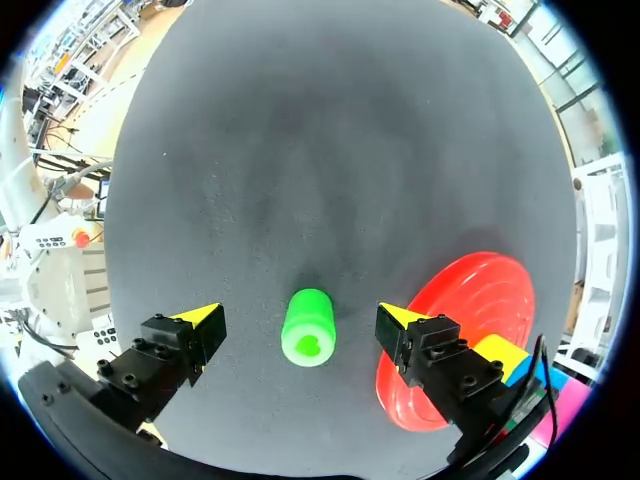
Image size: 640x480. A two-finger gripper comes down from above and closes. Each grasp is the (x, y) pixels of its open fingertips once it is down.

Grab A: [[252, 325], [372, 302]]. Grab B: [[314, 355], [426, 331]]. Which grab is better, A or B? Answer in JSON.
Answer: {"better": "A", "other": "slips"}

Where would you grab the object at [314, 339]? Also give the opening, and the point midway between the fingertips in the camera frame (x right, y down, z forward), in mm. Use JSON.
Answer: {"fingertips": [[269, 309], [352, 321]], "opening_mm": 44, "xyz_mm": [1, 43, 104]}

